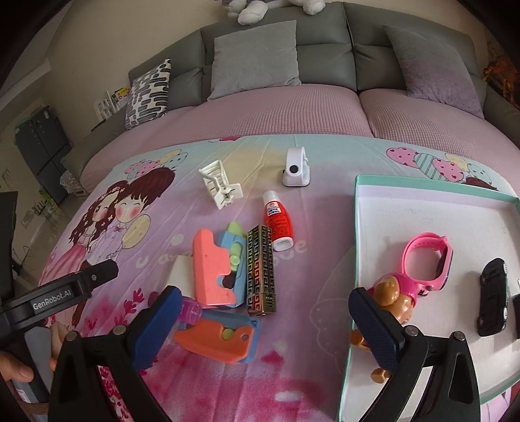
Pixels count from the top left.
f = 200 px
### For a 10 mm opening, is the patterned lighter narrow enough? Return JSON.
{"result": false}

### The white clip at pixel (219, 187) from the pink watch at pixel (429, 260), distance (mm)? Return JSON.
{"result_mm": 236}

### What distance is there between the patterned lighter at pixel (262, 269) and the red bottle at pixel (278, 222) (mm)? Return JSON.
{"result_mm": 54}

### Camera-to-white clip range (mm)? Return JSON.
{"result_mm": 223}

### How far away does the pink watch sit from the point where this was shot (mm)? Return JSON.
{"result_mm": 139}

